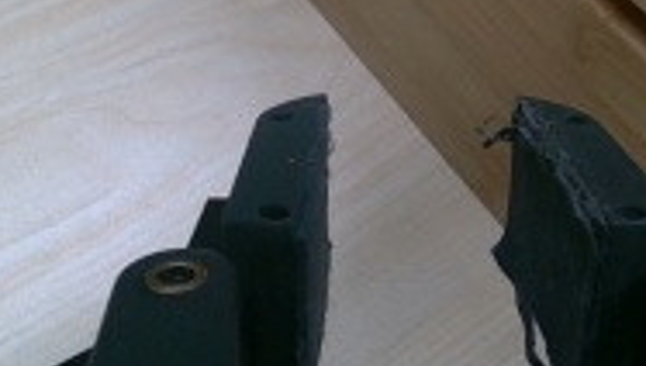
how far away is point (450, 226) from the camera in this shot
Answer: 7.1 in
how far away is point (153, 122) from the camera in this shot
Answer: 7.5 in
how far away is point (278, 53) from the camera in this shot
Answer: 7.9 in
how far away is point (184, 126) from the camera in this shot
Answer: 7.5 in
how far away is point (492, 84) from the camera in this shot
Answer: 6.1 in
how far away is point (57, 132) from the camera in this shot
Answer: 7.3 in
